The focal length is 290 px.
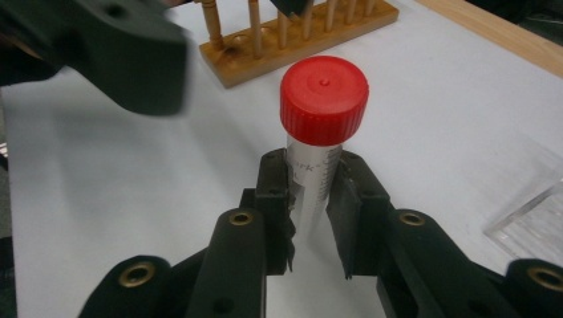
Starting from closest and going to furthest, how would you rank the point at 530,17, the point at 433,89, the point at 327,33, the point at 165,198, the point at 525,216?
the point at 525,216, the point at 165,198, the point at 433,89, the point at 327,33, the point at 530,17

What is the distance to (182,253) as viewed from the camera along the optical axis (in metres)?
0.200

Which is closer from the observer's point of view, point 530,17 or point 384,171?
point 384,171

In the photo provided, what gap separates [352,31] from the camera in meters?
0.335

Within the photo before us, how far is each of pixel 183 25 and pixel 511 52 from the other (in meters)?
0.415

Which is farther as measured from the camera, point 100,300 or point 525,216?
point 525,216

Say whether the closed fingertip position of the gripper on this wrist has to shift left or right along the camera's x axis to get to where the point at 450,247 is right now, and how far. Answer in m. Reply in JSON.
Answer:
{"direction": "right", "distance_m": 0.025}

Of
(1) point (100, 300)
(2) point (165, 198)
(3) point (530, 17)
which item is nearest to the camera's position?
(1) point (100, 300)

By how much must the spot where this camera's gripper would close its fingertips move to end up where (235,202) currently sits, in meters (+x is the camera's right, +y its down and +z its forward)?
(-0.044, 0.027, 0.111)

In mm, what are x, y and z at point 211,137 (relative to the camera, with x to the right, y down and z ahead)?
(-63, -19, 262)

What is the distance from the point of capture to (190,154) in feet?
0.825

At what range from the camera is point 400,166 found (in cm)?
24.0

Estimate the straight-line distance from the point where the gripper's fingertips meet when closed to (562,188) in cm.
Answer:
14.0

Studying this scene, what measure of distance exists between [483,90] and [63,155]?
403 mm

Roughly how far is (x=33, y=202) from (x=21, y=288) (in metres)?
0.068

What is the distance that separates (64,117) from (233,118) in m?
0.165

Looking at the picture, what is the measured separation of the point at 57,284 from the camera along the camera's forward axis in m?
0.189

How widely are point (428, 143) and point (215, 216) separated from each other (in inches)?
7.48

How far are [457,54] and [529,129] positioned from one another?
0.114 metres

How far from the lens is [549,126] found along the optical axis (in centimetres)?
26.0

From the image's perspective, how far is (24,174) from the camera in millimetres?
240

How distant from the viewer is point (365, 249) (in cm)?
7.7

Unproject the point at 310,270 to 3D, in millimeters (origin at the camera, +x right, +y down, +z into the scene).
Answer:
(19, 75, 192)

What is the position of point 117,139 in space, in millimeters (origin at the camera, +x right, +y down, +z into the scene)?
(-149, -17, 262)

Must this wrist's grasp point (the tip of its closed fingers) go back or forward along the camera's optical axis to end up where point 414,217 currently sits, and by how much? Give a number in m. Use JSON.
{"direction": "back", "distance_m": 0.044}

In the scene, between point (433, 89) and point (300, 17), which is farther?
point (300, 17)

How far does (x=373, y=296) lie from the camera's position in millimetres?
182
